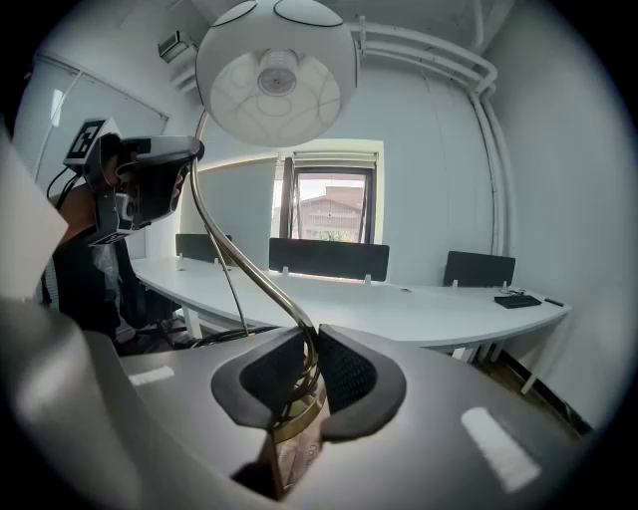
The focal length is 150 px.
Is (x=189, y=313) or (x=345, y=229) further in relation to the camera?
(x=345, y=229)

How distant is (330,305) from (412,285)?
0.661 meters

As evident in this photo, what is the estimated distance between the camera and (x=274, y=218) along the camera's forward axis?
4.221ft

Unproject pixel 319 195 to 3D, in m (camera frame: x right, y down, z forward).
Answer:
(0.012, -0.515, 1.299)

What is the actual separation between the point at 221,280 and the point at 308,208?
2.983 ft

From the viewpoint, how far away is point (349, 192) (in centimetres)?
126.6

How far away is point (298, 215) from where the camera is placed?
1.342 m

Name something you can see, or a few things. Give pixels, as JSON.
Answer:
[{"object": "window", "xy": [328, 209]}, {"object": "stem", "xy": [255, 274]}, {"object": "brass fitting", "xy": [301, 428]}]

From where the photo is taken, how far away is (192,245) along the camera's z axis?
1181mm

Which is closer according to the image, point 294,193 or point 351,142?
point 351,142

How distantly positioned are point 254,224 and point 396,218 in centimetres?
111.9

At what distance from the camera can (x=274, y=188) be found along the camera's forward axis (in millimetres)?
1191

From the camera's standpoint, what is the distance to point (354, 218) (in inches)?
50.48

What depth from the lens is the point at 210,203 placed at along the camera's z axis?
50.94 inches

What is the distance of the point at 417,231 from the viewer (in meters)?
0.943

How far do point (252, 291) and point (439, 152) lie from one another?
5.232 feet

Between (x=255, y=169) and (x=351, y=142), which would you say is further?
(x=255, y=169)

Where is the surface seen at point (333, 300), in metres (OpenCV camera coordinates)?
(0.070, 0.215, 0.665)
